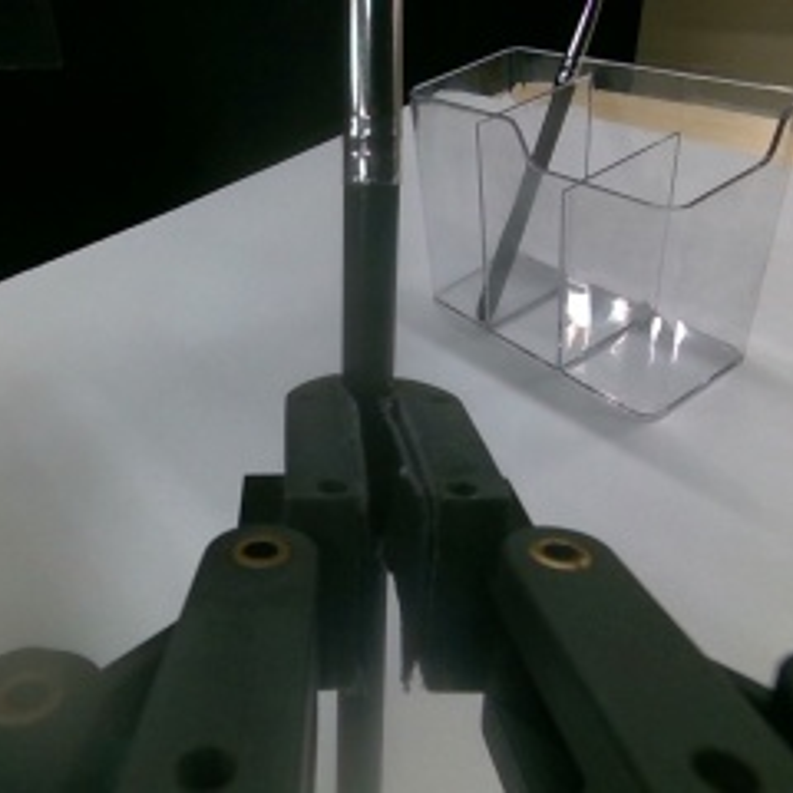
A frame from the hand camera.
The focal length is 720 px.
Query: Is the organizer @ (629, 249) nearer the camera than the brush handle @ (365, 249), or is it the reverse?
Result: brush handle
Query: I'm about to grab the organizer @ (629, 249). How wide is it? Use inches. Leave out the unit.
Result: 5.2
